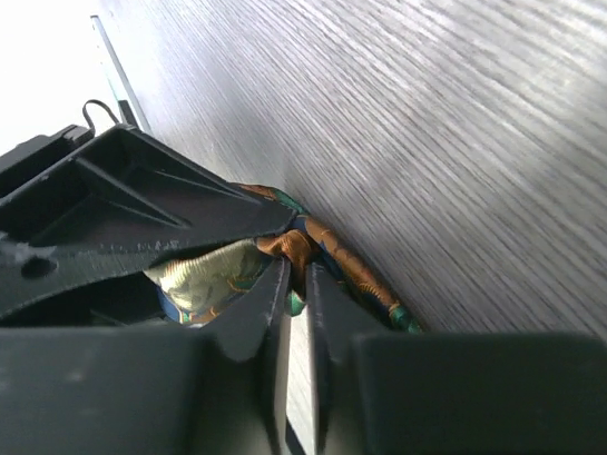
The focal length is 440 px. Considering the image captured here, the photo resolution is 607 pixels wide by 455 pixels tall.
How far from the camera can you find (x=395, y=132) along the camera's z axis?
0.10 m

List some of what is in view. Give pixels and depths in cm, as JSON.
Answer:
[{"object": "grey wood-grain table", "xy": [451, 115], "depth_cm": 8.4}]

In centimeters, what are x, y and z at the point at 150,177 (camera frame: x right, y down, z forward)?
(-6.0, -2.0, 17.3)

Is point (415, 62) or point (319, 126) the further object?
point (319, 126)

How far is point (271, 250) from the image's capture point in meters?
0.14

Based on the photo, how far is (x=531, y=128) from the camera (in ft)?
0.23

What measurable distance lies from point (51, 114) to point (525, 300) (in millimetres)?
833

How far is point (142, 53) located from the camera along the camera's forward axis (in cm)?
35.9

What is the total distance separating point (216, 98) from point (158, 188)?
0.07 m

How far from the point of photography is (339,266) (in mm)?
130

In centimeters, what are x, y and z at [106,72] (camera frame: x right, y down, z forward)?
(-30.1, -23.6, 65.7)

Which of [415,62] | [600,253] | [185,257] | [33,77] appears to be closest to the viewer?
[600,253]

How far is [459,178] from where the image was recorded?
8.7 cm

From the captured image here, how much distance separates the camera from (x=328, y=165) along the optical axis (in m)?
0.13

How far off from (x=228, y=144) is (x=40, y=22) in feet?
1.96

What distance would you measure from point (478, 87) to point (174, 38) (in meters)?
0.23

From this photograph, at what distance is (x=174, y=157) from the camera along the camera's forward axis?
0.552ft

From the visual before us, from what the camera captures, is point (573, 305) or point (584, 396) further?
point (573, 305)
